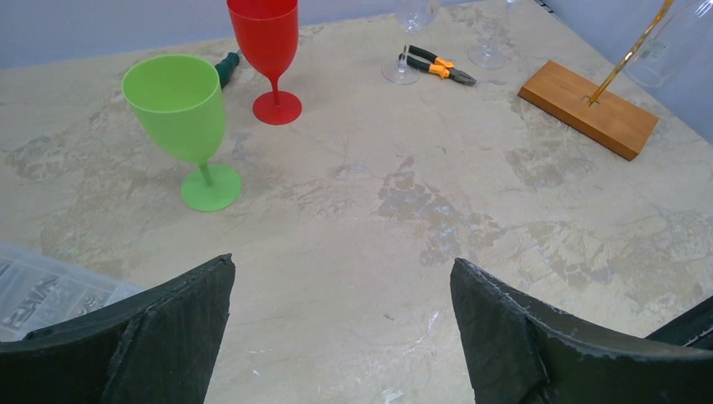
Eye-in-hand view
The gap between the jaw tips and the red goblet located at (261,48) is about 374 mm.
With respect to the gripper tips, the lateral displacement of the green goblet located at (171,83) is 186 mm left.
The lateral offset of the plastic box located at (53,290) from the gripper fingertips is 282 mm left.
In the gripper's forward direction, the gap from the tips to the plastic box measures 84 mm.
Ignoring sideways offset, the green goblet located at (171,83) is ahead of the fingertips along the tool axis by 257 mm.
